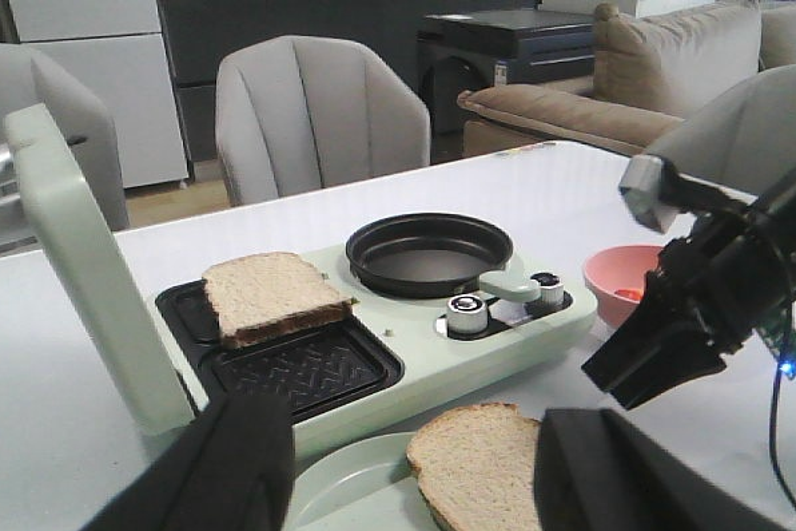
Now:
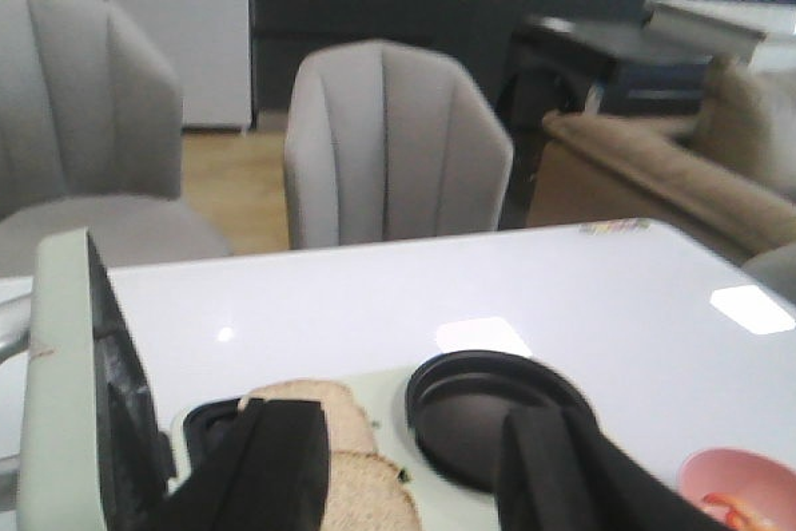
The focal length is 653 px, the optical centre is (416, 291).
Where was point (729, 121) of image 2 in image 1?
[624, 68]
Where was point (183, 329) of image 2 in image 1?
[146, 265]
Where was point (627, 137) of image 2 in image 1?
[534, 95]
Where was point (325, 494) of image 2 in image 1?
on the gripper
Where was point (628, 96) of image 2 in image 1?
[530, 65]
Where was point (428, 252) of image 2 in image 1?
[360, 186]
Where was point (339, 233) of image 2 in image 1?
hidden
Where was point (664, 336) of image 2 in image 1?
[575, 208]
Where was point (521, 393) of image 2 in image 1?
[448, 243]
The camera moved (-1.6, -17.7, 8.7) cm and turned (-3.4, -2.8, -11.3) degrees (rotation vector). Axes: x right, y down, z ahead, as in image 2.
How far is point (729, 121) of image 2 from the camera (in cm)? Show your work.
Same point in image 1: (624, 68)
Lens distortion: small
Corrected for the turn = (624, 68) rotated by (3.4, 2.8, 11.3) degrees = (710, 70)
Parallax in y = 70 - 121 = -51 px
Pixels from centre = 70 - 291 = -221 px
Depth = (focal length × move down - pixels from centre × move ahead) / parallax = (653 × (-17.7) - (-221) × 8.7) / (-51) = (-11558.1 - (-1922.7)) / (-51) = -9635.4 / (-51) = 188.9 cm
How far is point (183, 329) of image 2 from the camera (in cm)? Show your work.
Same point in image 1: (146, 265)
Lens distortion: small
Corrected for the turn = (146, 265) rotated by (3.4, 2.8, 11.3) degrees = (195, 178)
Parallax in y = 178 - 329 = -151 px
Pixels from centre = 178 - 291 = -113 px
Depth = (focal length × move down - pixels from centre × move ahead) / parallax = (653 × (-17.7) - (-113) × 8.7) / (-151) = (-11558.1 - (-983.1)) / (-151) = -10575 / (-151) = 70.0 cm
